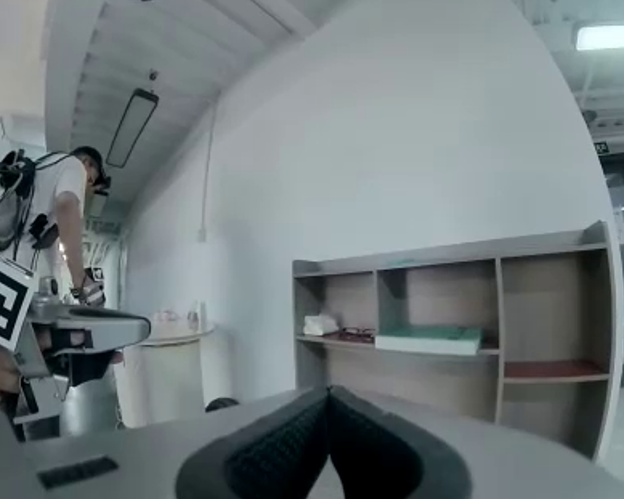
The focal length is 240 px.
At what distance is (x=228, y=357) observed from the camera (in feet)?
4.185

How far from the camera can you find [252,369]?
1.130 meters

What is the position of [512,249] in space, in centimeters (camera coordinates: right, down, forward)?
(51.8, -0.9, 51.4)

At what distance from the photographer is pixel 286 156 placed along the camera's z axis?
1139 millimetres

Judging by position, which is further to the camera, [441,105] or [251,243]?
[251,243]

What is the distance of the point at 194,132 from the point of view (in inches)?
80.35

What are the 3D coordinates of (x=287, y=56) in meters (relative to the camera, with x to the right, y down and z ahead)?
(-0.159, -1.162, 1.277)

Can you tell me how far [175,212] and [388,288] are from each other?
2.059 m

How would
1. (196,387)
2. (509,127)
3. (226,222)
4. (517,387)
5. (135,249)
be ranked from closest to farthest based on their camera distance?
1. (517,387)
2. (509,127)
3. (196,387)
4. (226,222)
5. (135,249)

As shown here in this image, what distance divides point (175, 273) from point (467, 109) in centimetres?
216.0

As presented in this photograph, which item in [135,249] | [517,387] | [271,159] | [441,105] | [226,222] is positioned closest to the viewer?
[517,387]

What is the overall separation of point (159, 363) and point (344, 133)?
1.223m

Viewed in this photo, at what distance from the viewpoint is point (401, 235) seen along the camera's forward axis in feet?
2.401

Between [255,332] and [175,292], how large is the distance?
3.705 feet

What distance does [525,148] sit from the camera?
51.3 cm

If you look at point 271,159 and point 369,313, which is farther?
point 271,159

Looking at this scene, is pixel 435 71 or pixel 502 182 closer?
pixel 502 182

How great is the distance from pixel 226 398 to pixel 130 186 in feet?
11.769

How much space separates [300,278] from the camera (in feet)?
2.787

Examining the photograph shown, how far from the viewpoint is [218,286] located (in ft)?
4.600

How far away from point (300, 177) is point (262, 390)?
1.026m

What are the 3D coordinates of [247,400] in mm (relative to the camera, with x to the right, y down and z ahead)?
(-355, 796, 1140)

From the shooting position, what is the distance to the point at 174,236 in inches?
79.33
